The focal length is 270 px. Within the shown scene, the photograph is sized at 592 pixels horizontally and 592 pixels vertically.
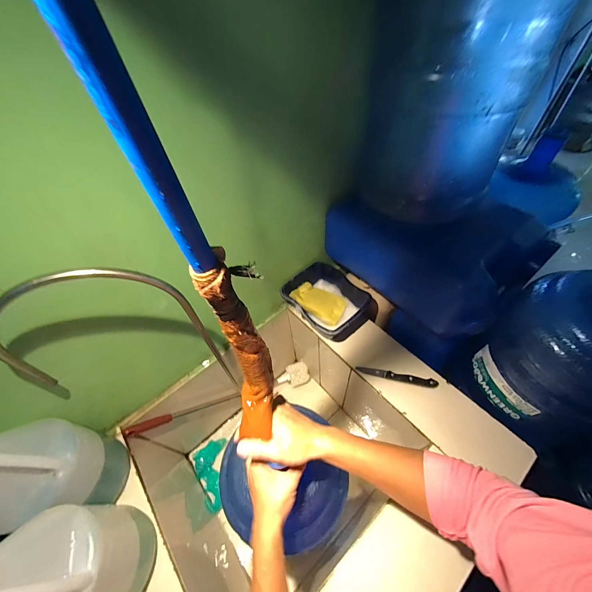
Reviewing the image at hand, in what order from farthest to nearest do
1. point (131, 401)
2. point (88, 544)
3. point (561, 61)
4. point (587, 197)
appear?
point (587, 197) → point (561, 61) → point (131, 401) → point (88, 544)

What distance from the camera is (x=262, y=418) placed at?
0.404 metres

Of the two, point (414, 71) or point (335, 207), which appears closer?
point (414, 71)

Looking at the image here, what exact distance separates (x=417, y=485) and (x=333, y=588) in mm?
266

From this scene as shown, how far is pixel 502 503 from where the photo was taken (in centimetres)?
29.1

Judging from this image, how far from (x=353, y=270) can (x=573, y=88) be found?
152.7 centimetres

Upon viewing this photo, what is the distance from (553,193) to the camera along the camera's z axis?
722 millimetres

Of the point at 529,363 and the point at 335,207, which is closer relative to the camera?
the point at 529,363

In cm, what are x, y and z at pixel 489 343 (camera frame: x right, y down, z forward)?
(40.7, 10.1, 57.1)

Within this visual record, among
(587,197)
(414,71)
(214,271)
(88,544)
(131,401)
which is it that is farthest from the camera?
(587,197)

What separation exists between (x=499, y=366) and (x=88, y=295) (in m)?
0.751

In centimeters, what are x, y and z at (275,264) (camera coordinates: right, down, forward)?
(-5.1, -7.8, 66.6)

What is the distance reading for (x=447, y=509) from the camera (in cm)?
33.3

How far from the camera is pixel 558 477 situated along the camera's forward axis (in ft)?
2.875

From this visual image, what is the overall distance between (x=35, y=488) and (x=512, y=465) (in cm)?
81.5

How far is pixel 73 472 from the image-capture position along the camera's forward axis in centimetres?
42.1

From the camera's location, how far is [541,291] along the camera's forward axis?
484mm

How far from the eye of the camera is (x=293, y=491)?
16.62 inches

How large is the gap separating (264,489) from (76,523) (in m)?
0.253

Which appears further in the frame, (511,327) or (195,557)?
(195,557)

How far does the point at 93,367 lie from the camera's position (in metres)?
0.531

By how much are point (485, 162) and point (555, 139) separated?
1.103 ft

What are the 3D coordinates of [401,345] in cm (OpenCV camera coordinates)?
(26.7, 12.6, 68.9)
